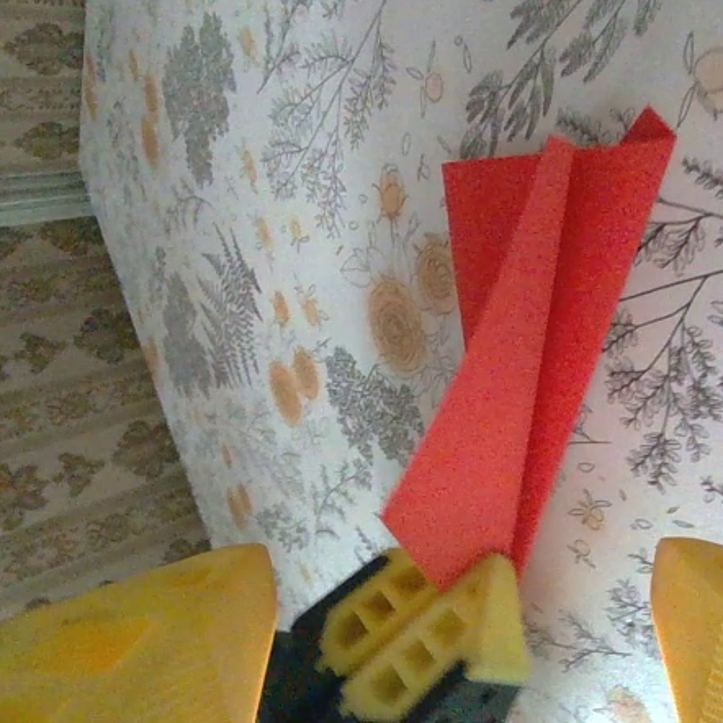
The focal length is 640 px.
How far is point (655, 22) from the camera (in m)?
0.14
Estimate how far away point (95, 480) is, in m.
0.69
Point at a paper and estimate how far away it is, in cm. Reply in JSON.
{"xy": [540, 282], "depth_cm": 16.4}
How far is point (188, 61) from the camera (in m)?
0.38
